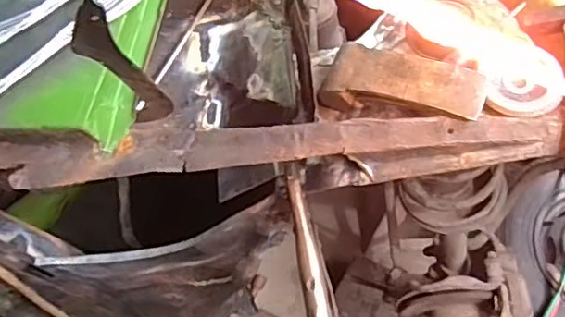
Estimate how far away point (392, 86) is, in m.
0.534
